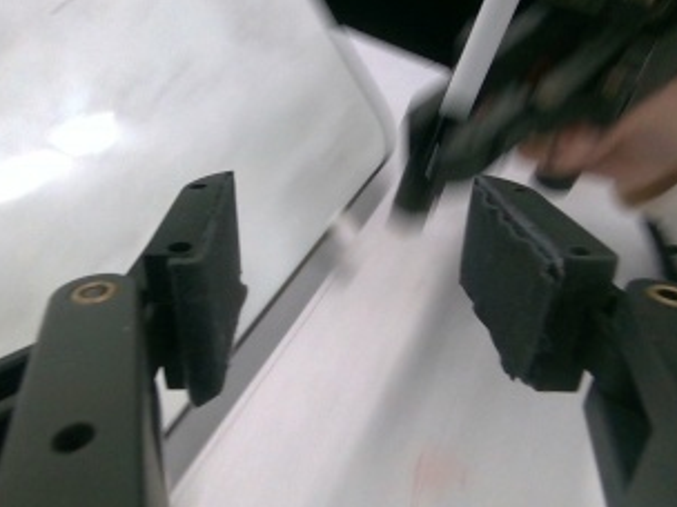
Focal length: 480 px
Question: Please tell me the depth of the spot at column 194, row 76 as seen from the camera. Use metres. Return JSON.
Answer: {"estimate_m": 0.236}

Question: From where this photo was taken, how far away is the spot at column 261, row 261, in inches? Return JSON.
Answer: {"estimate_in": 9.5}

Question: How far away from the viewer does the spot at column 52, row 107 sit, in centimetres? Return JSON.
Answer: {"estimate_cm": 18.4}

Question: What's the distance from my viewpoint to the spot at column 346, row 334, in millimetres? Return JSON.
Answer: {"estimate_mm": 276}

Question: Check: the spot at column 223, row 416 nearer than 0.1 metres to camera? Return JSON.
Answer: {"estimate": false}

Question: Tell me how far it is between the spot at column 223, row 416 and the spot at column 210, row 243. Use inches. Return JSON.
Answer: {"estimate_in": 6.6}

